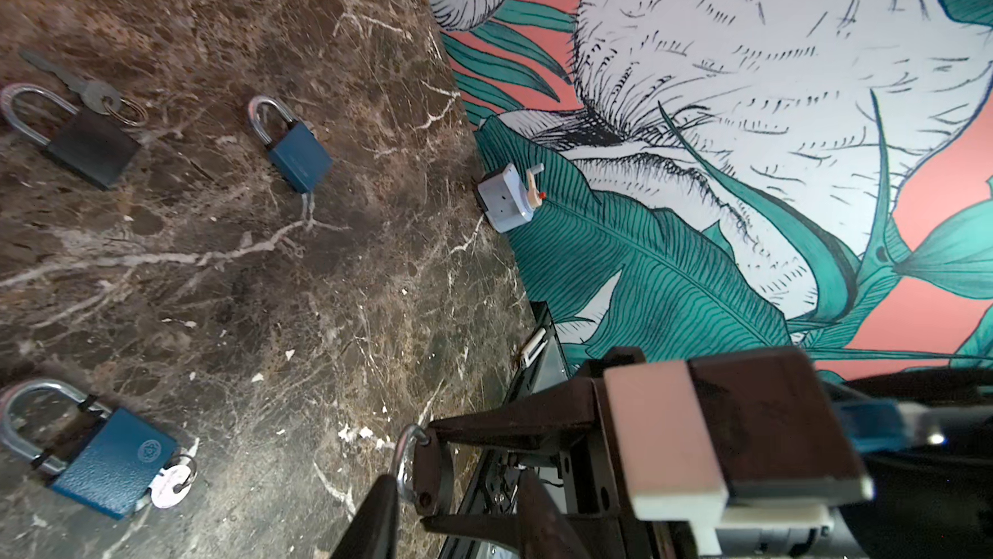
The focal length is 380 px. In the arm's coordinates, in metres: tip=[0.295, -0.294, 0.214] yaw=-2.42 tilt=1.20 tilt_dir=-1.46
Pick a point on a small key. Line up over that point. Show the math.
Small key: at (98, 95)
Spot straight below the gripper: (141, 473)
Gap right in the image ~ -0.067 m
Gap up in the image ~ 0.179 m
Image right, in the arm's axes = (cos(yaw), sin(yaw)) = (cos(-2.42), sin(-2.42)) = (-0.751, -0.661)
Image up, in the arm's axes = (-sin(yaw), cos(yaw)) = (0.661, -0.751)
Move = gap right * image right + gap up * image up = -0.067 * (-0.751, -0.661) + 0.179 * (0.661, -0.751) = (0.169, -0.090) m
Target = tip + move = (0.295, -0.294) + (0.169, -0.090) = (0.464, -0.384) m
Length of the move = sqrt(0.169**2 + (-0.090)**2) = 0.191 m
Lined up to begin with (within 0.02 m)? 0.191 >= 0.02, so no
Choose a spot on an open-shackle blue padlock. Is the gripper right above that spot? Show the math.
Open-shackle blue padlock: at (300, 158)
Spot straight below the gripper: (141, 473)
Gap right in the image ~ 0.050 m
Gap up in the image ~ 0.211 m
Image right, in the arm's axes = (cos(yaw), sin(yaw)) = (cos(-2.42), sin(-2.42)) = (-0.751, -0.661)
Image up, in the arm's axes = (-sin(yaw), cos(yaw)) = (0.661, -0.751)
Move = gap right * image right + gap up * image up = 0.050 * (-0.751, -0.661) + 0.211 * (0.661, -0.751) = (0.102, -0.192) m
Target = tip + move = (0.295, -0.294) + (0.102, -0.192) = (0.397, -0.486) m
Length of the move = sqrt(0.102**2 + (-0.192)**2) = 0.217 m
Lined up (within 0.02 m)? 0.217 >= 0.02, so no
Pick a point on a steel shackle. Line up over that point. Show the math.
Steel shackle: at (15, 442)
Spot straight below the gripper: (141, 473)
Gap right in the image ~ -0.049 m
Gap up in the image ~ 0.012 m
Image right, in the arm's axes = (cos(yaw), sin(yaw)) = (cos(-2.42), sin(-2.42)) = (-0.751, -0.661)
Image up, in the arm's axes = (-sin(yaw), cos(yaw)) = (0.661, -0.751)
Move = gap right * image right + gap up * image up = -0.049 * (-0.751, -0.661) + 0.012 * (0.661, -0.751) = (0.045, 0.023) m
Target = tip + move = (0.295, -0.294) + (0.045, 0.023) = (0.340, -0.271) m
Length of the move = sqrt(0.045**2 + 0.023**2) = 0.051 m
Lined up to begin with (within 0.02 m)? 0.051 >= 0.02, so no
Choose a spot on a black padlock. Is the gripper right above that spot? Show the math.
Black padlock: at (90, 147)
Spot straight below the gripper: (141, 473)
Gap right in the image ~ -0.062 m
Gap up in the image ~ 0.146 m
Image right, in the arm's axes = (cos(yaw), sin(yaw)) = (cos(-2.42), sin(-2.42)) = (-0.751, -0.661)
Image up, in the arm's axes = (-sin(yaw), cos(yaw)) = (0.661, -0.751)
Move = gap right * image right + gap up * image up = -0.062 * (-0.751, -0.661) + 0.146 * (0.661, -0.751) = (0.143, -0.069) m
Target = tip + move = (0.295, -0.294) + (0.143, -0.069) = (0.438, -0.363) m
Length of the move = sqrt(0.143**2 + (-0.069)**2) = 0.159 m
Lined up (within 0.02 m)? 0.159 >= 0.02, so no
